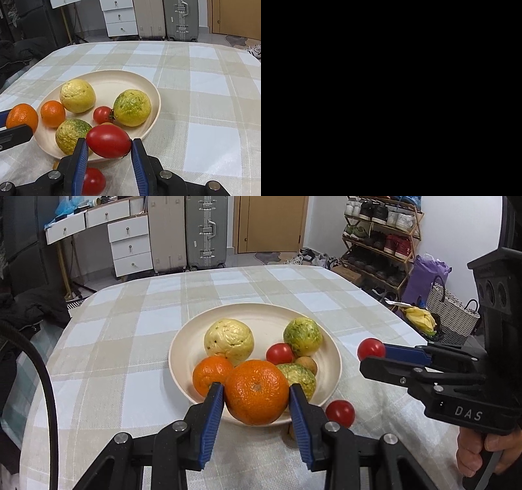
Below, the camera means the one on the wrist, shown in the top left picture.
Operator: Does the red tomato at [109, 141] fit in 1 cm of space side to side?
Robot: No
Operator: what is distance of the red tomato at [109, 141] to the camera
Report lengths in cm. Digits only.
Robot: 10.6
